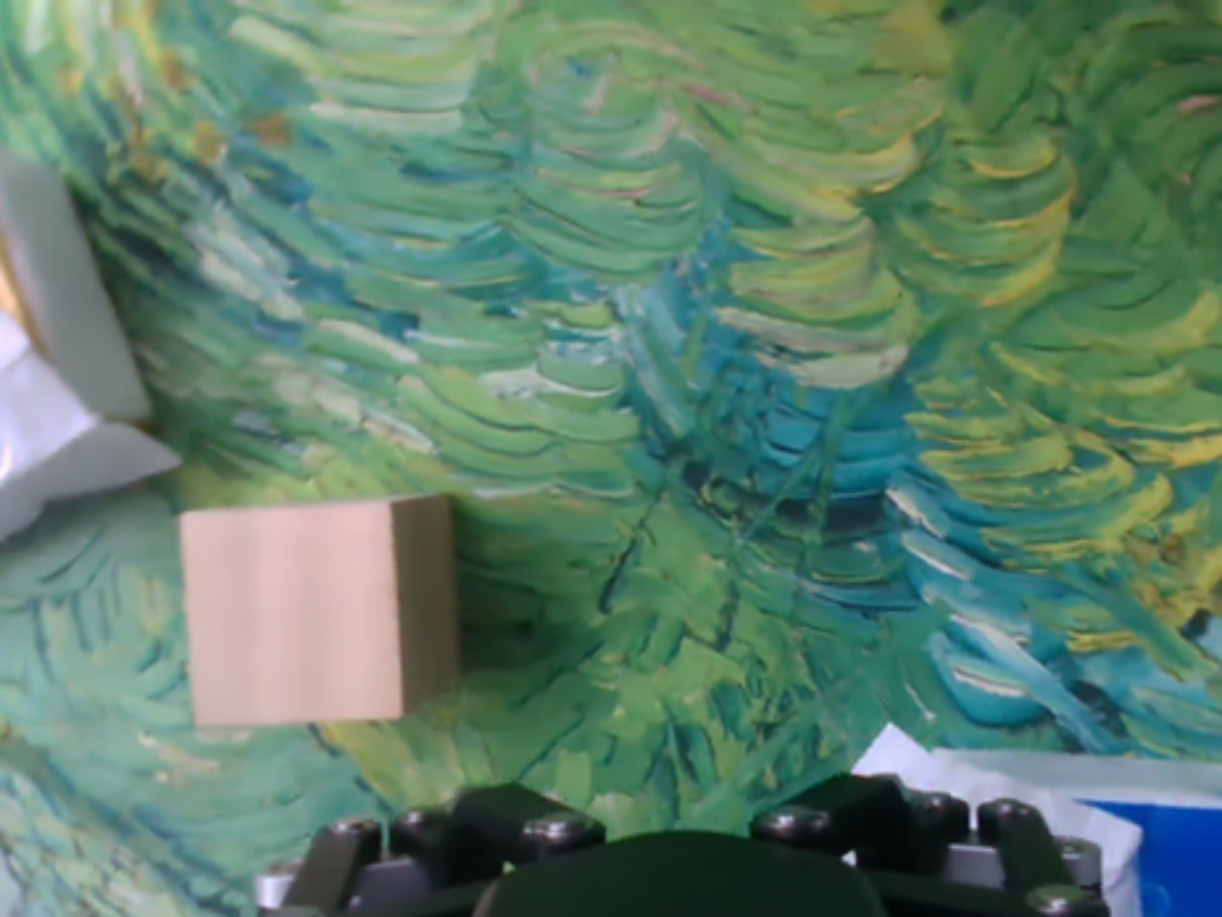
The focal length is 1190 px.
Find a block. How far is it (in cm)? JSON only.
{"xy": [317, 578], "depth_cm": 31.9}
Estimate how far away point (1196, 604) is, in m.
0.357
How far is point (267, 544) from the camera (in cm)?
32.0
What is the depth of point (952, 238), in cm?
36.0
